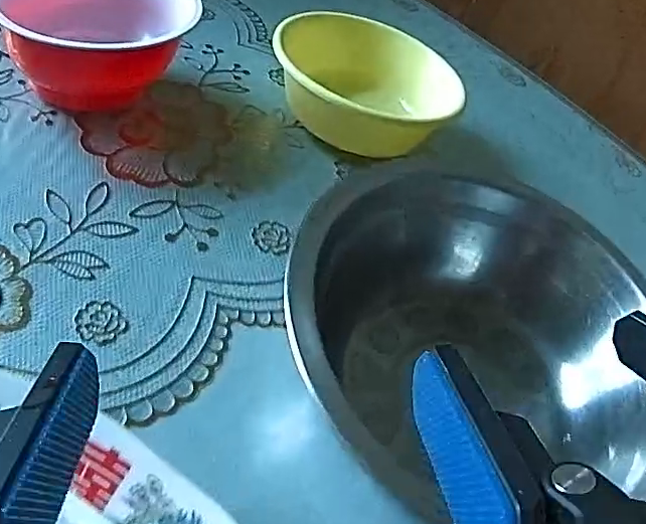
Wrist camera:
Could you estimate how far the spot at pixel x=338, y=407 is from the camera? Around 17.4 cm.
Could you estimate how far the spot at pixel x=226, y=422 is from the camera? Around 22.6 cm.
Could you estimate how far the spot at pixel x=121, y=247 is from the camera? Around 26.2 cm.
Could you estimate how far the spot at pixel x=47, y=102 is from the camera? Around 30.8 cm.
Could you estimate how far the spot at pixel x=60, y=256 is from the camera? Around 24.8 cm.
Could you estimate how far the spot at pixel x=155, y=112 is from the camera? Around 33.1 cm.
